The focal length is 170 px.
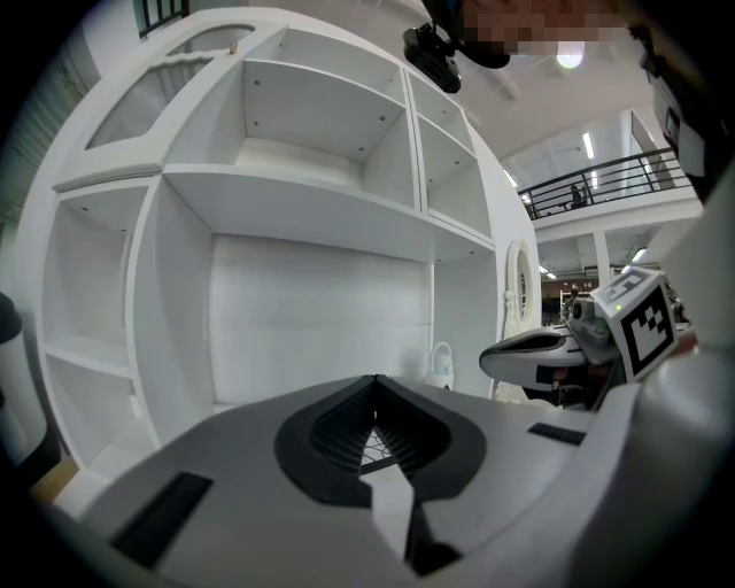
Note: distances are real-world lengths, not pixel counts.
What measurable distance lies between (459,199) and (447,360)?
51.8 centimetres

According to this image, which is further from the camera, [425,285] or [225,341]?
[425,285]

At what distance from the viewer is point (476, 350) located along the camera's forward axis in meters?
0.46

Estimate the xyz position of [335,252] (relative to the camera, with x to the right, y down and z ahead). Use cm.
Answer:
(-9.6, -12.3, 48.2)

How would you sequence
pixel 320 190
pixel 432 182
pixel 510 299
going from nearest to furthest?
1. pixel 320 190
2. pixel 432 182
3. pixel 510 299

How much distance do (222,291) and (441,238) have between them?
540mm

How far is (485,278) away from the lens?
17.58 inches

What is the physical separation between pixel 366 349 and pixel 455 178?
652 mm

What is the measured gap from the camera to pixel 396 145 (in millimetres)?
331

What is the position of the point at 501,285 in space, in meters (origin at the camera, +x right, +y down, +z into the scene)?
(0.800, -0.057, 0.903)

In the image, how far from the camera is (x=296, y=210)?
0.870 feet

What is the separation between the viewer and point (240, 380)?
355 millimetres

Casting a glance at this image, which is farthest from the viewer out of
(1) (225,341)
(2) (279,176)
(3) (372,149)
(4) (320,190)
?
(3) (372,149)

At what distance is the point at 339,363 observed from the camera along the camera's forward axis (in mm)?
477

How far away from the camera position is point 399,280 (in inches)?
22.88

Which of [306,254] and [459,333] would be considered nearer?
[306,254]

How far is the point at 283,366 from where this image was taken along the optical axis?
40.8cm

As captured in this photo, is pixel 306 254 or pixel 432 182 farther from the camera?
pixel 432 182

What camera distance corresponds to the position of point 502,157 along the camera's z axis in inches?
94.68

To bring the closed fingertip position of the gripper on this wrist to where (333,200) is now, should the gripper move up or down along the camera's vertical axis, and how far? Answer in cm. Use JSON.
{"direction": "up", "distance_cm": 19.6}

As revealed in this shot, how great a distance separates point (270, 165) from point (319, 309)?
1.409ft

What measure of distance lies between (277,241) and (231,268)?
0.440ft

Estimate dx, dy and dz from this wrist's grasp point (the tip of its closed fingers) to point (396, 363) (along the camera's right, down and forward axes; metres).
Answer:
(0.086, 0.185, 0.460)

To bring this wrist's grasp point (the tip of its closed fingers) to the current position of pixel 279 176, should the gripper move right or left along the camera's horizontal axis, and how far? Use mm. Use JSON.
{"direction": "left", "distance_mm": 123}

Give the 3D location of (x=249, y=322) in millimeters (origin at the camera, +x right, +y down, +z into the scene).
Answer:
(-297, 68, 377)

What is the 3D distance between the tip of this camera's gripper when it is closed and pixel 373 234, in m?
0.33

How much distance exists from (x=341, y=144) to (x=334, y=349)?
0.61 metres
